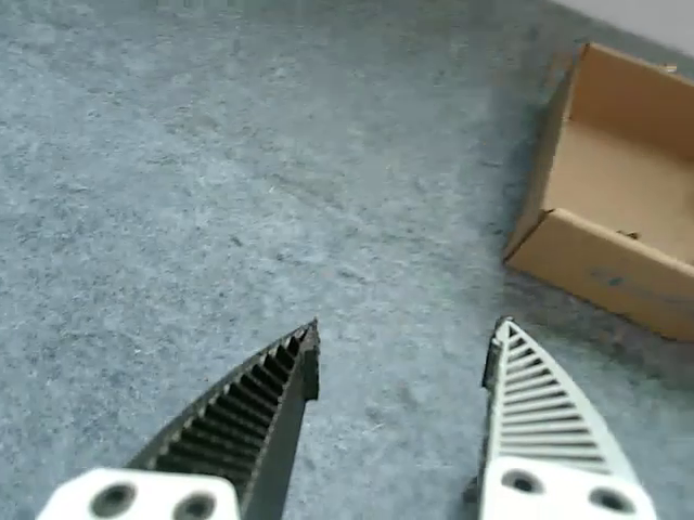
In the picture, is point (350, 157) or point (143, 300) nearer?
point (143, 300)

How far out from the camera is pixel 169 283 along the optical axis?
236mm

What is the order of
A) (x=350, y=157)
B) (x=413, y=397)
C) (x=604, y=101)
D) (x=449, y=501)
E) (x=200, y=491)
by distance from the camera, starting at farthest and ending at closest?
(x=604, y=101), (x=350, y=157), (x=413, y=397), (x=449, y=501), (x=200, y=491)

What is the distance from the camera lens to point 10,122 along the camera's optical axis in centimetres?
27.8

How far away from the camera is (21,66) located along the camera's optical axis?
0.30m

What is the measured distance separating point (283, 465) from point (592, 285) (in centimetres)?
20.2

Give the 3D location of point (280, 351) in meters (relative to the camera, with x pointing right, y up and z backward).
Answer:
(-0.016, -0.022, -0.117)

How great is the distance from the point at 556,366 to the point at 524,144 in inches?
9.45

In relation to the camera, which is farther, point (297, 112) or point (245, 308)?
point (297, 112)

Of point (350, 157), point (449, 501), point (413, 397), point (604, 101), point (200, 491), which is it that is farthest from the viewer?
point (604, 101)

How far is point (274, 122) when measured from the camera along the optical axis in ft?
0.98

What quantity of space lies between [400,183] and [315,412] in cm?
14.1

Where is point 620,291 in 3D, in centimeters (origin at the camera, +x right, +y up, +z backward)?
(13.4, -1.5, -24.1)

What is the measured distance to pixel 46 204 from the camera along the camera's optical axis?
0.25 metres

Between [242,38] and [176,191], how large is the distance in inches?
5.34

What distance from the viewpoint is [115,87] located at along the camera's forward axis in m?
0.30

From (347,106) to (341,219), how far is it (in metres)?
0.09

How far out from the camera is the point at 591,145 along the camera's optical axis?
12.38 inches

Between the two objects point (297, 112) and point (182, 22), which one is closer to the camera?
point (297, 112)

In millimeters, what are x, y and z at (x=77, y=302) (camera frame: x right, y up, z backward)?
(-125, -19, -228)

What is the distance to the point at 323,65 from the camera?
33.1 cm

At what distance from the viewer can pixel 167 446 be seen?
8.4 centimetres

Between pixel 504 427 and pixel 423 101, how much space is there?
0.891ft
